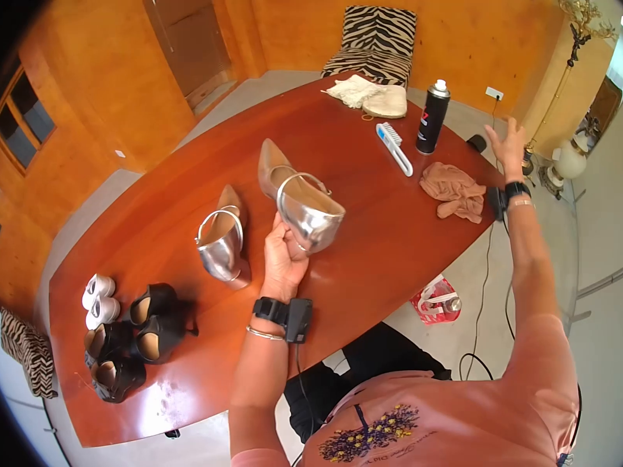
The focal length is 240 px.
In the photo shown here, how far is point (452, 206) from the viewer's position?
16.75 inches

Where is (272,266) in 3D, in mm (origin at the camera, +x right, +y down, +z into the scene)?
(-62, 52, 372)

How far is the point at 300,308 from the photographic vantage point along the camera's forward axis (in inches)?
13.37

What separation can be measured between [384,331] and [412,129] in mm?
574

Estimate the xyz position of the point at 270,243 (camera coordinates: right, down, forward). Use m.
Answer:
(-0.064, 0.015, 0.372)

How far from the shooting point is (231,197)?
495 mm

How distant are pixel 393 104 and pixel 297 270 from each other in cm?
53.6

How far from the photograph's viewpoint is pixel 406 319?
1083 millimetres

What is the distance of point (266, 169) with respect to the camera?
39.2 centimetres

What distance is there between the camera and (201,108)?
2.13 meters

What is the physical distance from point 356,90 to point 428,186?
1.329ft

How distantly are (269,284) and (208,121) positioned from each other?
2158mm

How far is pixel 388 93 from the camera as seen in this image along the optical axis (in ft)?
1.98

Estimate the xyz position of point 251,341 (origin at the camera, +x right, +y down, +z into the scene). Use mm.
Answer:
(-94, 165, 334)

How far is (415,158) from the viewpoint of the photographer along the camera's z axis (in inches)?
22.04

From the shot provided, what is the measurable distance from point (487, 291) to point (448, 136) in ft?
3.02

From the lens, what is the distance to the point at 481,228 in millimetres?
405

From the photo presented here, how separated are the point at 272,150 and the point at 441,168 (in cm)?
35.1
